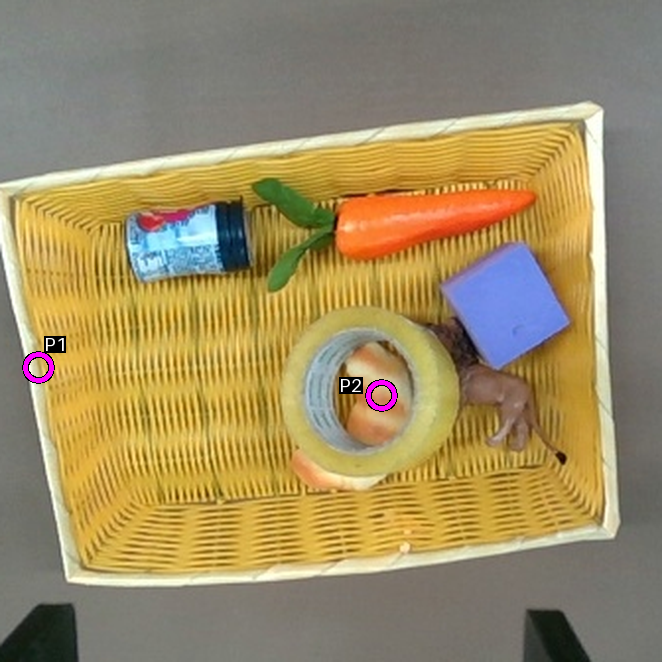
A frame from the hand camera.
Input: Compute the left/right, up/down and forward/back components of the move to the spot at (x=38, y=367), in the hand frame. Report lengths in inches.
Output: 7.9 inches left / 0.3 inches up / 13.8 inches forward
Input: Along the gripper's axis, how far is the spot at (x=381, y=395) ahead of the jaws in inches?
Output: 14.6 inches
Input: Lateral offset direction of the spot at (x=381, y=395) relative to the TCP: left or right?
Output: right
